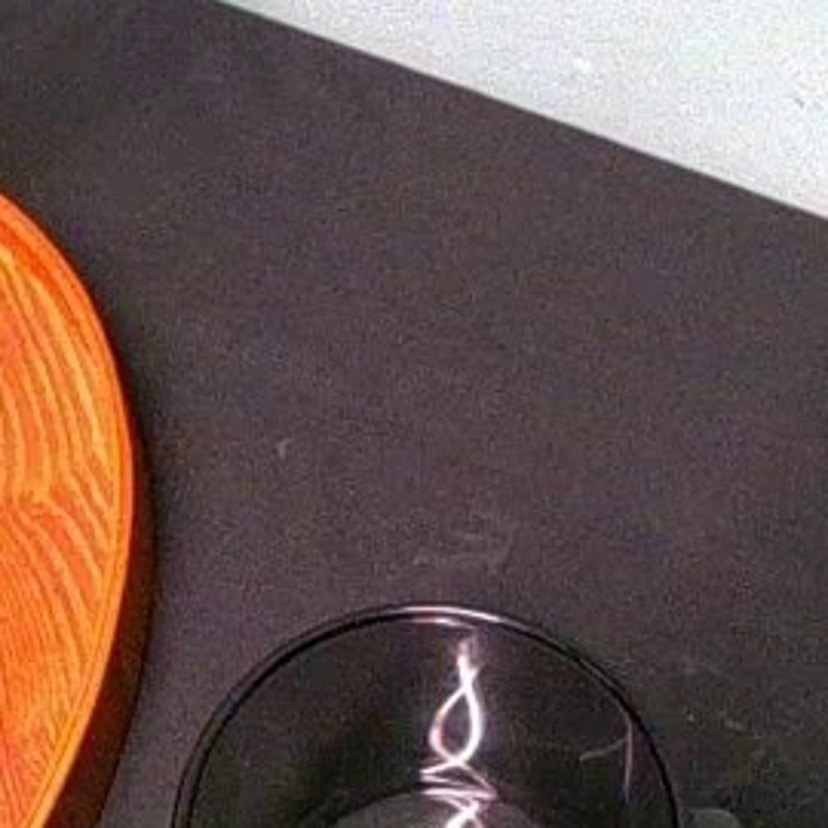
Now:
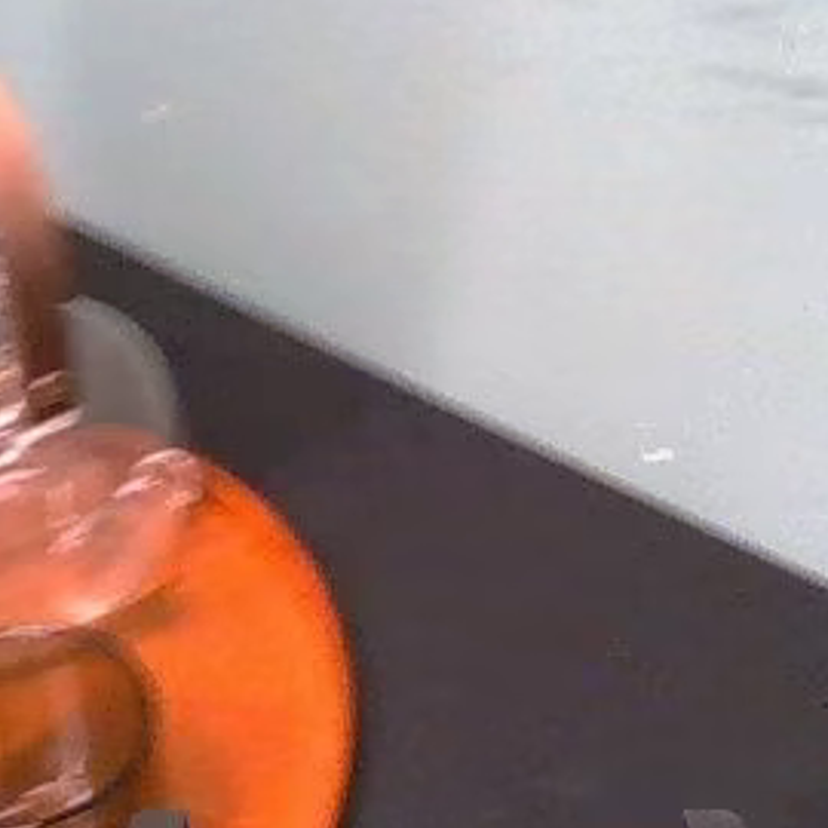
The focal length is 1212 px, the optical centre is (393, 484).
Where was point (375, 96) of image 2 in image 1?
out of view
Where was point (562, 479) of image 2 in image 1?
[459, 117]
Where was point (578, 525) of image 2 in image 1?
[480, 179]
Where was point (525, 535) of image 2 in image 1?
[408, 201]
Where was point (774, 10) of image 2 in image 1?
out of view
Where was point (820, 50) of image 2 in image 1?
out of view
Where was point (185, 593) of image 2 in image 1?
out of view
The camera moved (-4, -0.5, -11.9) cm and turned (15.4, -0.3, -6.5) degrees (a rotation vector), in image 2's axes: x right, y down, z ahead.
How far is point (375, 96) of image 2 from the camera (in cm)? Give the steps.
Same point in image 1: out of view, so can't triangulate
Depth ≈ 48.6 cm
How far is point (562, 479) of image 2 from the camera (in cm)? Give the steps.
Same point in image 1: (459, 117)
Lens distortion: small
Corrected for the turn = (459, 117) rotated by (-15.4, 0.3, 6.5) degrees = (484, 462)
Parallax in x = 484 - 562 = -78 px
Pixels from centre = 484 - 393 = 91 px
Depth = (focal length × move right - pixels from centre × move ahead) / parallax = (1212 × (-4) - 91 × (-11.9)) / (-78) = (-4848 - (-1082.9)) / (-78) = -3765.1 / (-78) = 48.3 cm
